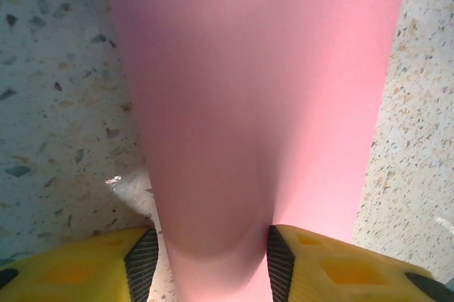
wrist camera vertical offset from the gripper's centerline to the pink paper located at (255, 42)
Answer in centimeters.
Answer: Up: 5.7 centimetres.
Robot, how far forward along the gripper's axis is the pink paper located at (255, 42) from your fingertips (centimeters)?
Answer: 0.9 centimetres.
Please report the left/right offset of the pink paper located at (255, 42) from the gripper. Answer in centimeters.
Answer: Right: 1.1 centimetres.
